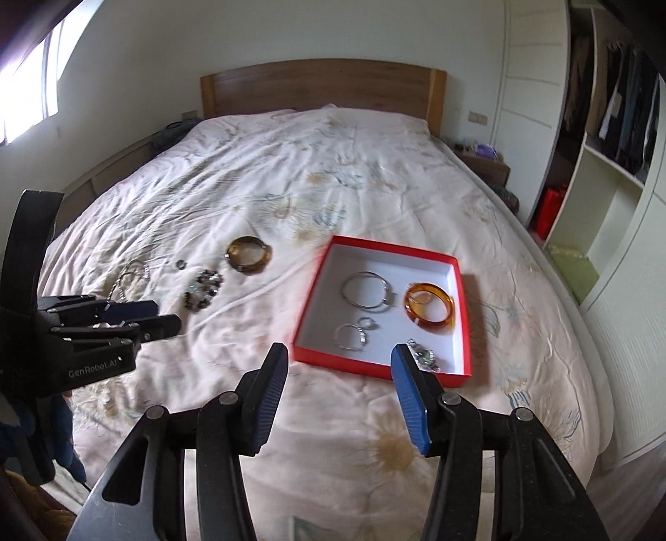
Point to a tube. Not in the image
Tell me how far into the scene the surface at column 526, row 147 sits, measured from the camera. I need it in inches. 46 in
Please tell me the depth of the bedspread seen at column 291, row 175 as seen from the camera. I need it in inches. 27 in
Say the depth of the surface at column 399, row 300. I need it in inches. 14 in
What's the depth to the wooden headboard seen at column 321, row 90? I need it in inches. 57 in
